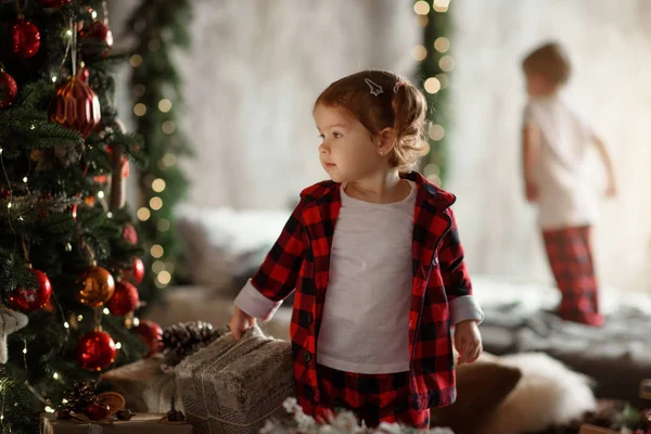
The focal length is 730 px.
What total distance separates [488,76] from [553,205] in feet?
6.63

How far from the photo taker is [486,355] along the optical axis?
102 inches

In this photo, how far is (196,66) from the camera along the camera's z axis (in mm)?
4664

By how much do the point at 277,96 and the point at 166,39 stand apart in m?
1.32

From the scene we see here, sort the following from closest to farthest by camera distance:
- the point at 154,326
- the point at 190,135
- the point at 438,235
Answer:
1. the point at 438,235
2. the point at 154,326
3. the point at 190,135

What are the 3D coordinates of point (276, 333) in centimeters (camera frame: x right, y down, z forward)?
(-21, 49, 309)

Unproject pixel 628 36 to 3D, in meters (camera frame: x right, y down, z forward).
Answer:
(2.08, -1.24, 5.04)

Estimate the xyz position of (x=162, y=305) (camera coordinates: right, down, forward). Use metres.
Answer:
(-0.84, 0.46, 3.79)

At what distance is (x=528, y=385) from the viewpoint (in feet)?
8.71

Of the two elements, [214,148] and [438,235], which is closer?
[438,235]

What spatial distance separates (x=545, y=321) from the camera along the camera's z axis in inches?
139

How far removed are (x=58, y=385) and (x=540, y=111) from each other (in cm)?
269

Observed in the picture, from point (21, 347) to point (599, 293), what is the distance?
2747 millimetres

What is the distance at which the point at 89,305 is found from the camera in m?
2.05

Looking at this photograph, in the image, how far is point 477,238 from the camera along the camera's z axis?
5594 millimetres

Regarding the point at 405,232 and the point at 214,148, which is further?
the point at 214,148

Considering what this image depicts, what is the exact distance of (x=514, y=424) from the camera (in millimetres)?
2545

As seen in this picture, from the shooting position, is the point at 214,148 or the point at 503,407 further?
the point at 214,148

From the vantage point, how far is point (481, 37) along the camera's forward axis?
5.46m

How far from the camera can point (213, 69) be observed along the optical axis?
473 cm

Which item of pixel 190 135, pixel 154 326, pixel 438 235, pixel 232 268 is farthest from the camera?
pixel 190 135

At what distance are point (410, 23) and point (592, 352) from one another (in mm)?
3266

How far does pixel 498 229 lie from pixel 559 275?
181 centimetres
